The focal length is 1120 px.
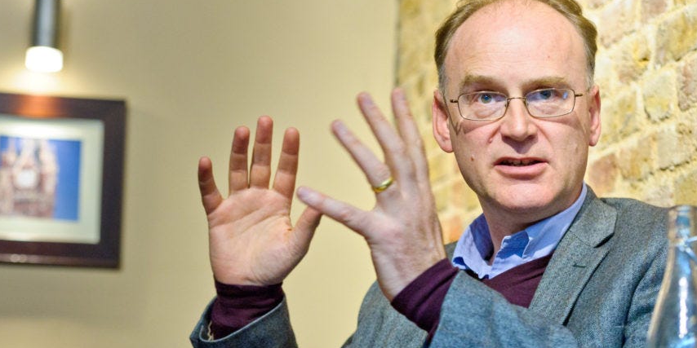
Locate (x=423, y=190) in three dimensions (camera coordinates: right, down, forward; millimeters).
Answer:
(97, 21, 1435)

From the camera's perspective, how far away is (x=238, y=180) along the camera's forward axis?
2.06 metres

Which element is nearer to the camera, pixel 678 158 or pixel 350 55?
pixel 678 158

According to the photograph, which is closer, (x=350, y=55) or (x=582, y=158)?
(x=582, y=158)

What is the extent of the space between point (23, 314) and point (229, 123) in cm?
106

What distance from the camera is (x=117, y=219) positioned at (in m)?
4.23

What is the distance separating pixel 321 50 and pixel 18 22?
119 cm

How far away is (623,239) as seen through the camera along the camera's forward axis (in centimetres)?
189

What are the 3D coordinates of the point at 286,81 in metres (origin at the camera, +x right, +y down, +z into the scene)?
(-0.25, -0.37, 4.48)

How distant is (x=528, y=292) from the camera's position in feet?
6.43

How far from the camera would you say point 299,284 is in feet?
14.3

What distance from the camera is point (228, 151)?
173 inches

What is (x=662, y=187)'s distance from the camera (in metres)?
2.69

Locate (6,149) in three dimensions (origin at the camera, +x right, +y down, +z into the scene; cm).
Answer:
(-129, -9, 420)

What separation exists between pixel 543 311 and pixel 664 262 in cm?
21

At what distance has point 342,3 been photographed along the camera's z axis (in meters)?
4.59

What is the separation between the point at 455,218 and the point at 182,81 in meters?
1.23

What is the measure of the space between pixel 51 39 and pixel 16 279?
3.00 feet

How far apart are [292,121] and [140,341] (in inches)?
41.0

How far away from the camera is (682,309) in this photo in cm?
127

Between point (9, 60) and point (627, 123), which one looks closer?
point (627, 123)

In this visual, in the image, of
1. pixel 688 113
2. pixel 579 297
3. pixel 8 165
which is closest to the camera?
pixel 579 297

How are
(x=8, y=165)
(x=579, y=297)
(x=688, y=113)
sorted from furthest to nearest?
(x=8, y=165) > (x=688, y=113) > (x=579, y=297)
